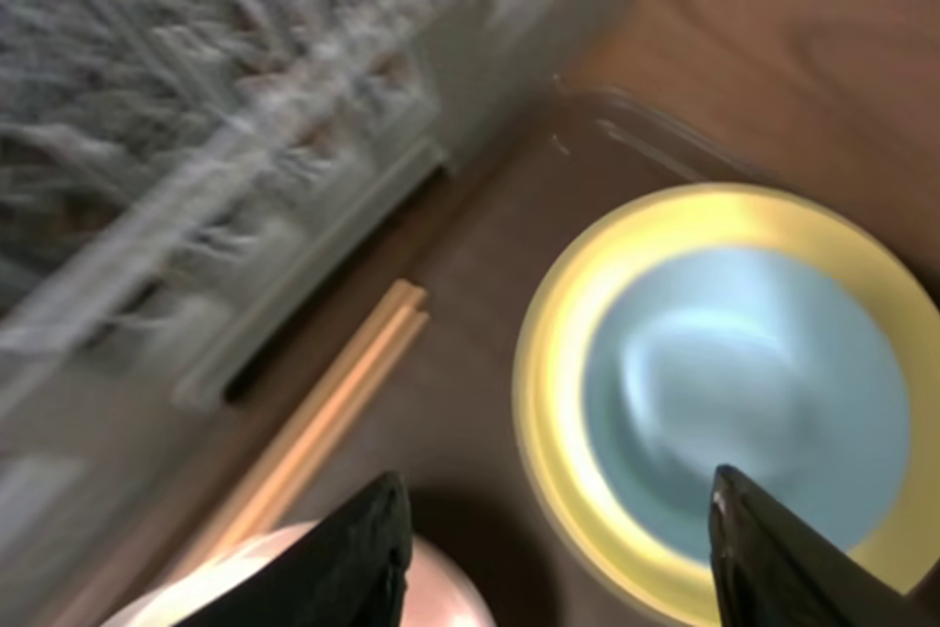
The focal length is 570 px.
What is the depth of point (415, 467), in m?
0.245
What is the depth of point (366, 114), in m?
0.212
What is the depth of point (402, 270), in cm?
27.0
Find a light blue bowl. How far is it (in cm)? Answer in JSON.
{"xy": [745, 373], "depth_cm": 25.4}
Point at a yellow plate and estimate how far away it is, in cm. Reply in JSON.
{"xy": [679, 220], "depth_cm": 27.1}
